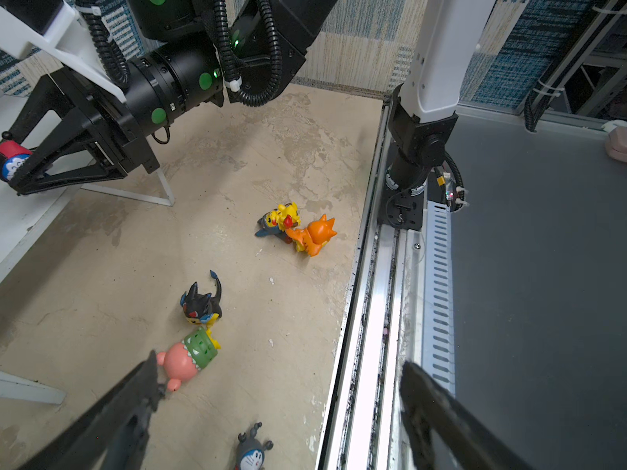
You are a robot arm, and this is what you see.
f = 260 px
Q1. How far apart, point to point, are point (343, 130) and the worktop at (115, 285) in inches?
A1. 20.2 inches

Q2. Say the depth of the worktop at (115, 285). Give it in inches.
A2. 13.9 inches

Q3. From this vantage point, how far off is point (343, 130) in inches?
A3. 23.2 inches

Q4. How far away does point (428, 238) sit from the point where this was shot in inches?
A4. 17.9 inches

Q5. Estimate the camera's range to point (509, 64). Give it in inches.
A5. 24.2 inches

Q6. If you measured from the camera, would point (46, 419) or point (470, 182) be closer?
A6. Point (46, 419)

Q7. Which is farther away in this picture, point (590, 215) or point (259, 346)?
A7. Point (590, 215)

